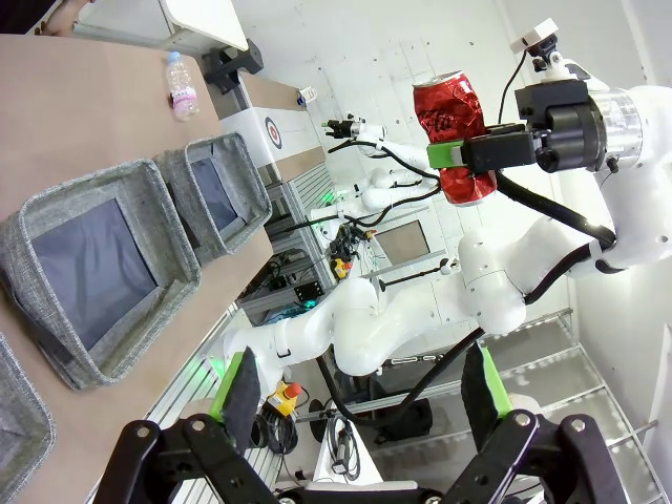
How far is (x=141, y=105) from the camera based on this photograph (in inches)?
24.94

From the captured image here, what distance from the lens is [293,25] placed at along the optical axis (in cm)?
311.8

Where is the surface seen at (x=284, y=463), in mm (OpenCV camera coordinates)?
(-167, 609, 1006)

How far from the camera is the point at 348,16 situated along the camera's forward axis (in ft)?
9.933

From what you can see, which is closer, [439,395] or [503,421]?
[503,421]

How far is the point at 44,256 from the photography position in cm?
36.4

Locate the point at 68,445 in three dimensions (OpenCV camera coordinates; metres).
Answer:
(-0.315, 0.218, 0.321)

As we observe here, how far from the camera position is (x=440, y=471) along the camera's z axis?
278.0 cm

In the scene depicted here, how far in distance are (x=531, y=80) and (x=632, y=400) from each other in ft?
9.784

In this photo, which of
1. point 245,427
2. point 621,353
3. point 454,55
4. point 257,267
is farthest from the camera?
point 454,55

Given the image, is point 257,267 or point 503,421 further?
point 257,267

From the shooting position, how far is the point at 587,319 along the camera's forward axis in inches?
130.56

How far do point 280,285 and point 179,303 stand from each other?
1.795 m

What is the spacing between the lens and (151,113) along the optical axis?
0.662m

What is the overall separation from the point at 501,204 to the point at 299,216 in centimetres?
227.1

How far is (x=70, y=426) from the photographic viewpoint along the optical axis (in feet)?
1.097

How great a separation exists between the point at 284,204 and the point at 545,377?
2.939m

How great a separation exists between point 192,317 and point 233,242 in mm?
174

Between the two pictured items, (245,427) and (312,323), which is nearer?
(245,427)

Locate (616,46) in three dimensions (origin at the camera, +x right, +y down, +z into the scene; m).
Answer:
(1.519, -1.158, 1.453)

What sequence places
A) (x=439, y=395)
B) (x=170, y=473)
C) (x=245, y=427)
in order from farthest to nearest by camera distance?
(x=439, y=395)
(x=245, y=427)
(x=170, y=473)

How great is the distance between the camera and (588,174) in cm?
252.3

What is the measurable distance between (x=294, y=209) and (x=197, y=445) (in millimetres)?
1896
